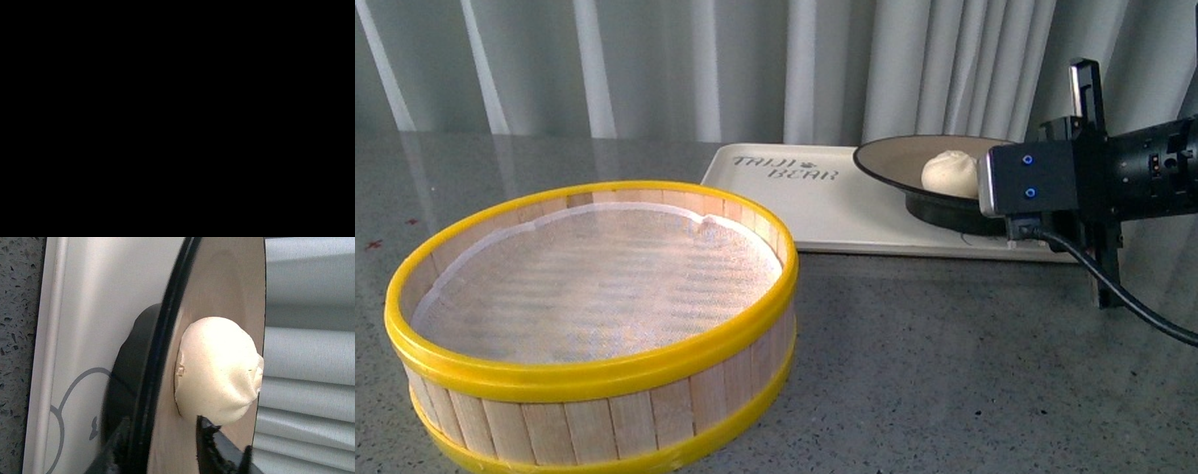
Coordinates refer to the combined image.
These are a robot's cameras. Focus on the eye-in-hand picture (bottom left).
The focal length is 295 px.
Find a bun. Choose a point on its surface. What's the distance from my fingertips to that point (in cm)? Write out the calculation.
Where the fingertips would meet: at (159, 425), depth ≈ 10.0 cm
Bun: at (218, 369), depth ≈ 13.4 cm
Ahead = object depth - fingertip depth = 13.4 - 10.0 = 3.4 cm
Right of the fingertips ≈ 3.0 cm
Down from the fingertips ≈ -1.8 cm
Distance = √(ahead² + right² + down²) = √(3.4² + 3.0² + (-1.8)²) = 4.9 cm
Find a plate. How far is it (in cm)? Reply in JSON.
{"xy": [224, 267], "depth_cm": 16.1}
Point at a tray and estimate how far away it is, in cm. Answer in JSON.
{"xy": [87, 282], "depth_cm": 12.4}
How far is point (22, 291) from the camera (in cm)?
10.0
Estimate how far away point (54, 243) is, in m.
0.10
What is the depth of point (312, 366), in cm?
32.9
